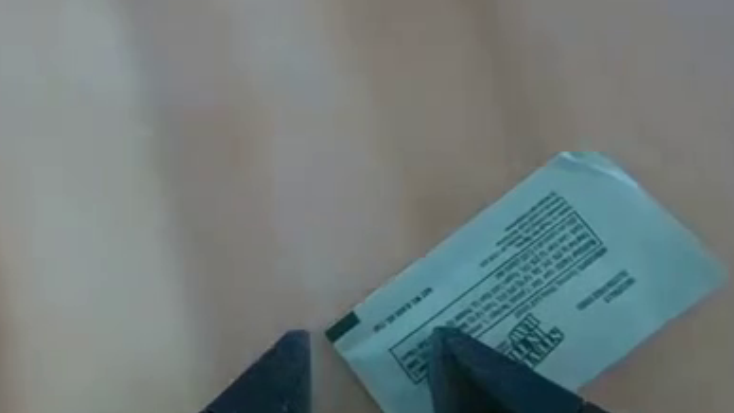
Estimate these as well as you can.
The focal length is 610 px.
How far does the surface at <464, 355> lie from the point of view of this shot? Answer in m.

Around 0.093 m

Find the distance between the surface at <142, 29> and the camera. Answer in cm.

Around 12.2 cm

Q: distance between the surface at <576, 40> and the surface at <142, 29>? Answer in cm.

Around 8.3 cm

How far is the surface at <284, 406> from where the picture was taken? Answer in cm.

Around 7.3 cm

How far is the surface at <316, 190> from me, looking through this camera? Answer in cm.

Around 11.2 cm

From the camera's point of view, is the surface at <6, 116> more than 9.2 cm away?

Yes

